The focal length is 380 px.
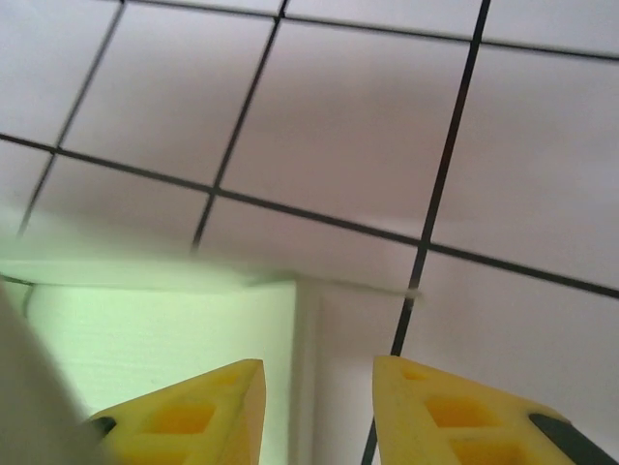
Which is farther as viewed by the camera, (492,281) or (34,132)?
(34,132)

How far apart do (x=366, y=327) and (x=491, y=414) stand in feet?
0.306

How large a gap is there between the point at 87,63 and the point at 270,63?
11.2 centimetres

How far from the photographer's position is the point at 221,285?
0.172 m

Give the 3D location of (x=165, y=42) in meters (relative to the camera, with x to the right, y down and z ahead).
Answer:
(-0.080, -0.109, 0.212)

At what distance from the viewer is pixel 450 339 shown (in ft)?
0.490

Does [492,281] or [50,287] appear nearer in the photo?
[492,281]

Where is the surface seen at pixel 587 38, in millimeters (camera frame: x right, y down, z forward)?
(123, -87, 167)

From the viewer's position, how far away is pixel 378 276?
160mm

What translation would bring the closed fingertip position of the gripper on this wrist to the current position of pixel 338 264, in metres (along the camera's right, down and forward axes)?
(0.010, -0.022, 0.071)

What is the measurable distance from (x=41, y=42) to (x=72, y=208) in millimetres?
116

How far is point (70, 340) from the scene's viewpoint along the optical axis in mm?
180

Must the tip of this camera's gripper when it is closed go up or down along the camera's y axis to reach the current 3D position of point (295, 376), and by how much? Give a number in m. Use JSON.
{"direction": "down", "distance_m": 0.023}

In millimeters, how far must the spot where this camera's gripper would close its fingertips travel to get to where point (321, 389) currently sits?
67

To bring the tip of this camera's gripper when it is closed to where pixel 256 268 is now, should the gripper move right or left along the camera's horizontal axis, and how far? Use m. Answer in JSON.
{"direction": "left", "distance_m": 0.025}

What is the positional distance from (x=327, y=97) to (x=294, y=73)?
2.3 centimetres

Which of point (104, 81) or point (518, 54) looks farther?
point (104, 81)

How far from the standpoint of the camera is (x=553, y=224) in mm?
152

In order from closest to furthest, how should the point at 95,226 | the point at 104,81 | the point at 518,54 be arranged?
the point at 518,54, the point at 95,226, the point at 104,81

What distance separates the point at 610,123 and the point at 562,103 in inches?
0.79

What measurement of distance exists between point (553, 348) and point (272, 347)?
0.109 meters

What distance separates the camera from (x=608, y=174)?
15.2cm

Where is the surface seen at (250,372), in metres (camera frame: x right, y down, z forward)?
(-0.013, 0.029, 0.081)

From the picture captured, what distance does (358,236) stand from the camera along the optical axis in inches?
6.52

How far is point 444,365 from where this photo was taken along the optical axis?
14.7 cm

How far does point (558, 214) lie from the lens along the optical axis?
15.2cm

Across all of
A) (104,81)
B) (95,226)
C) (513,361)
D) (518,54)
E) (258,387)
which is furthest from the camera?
(104,81)
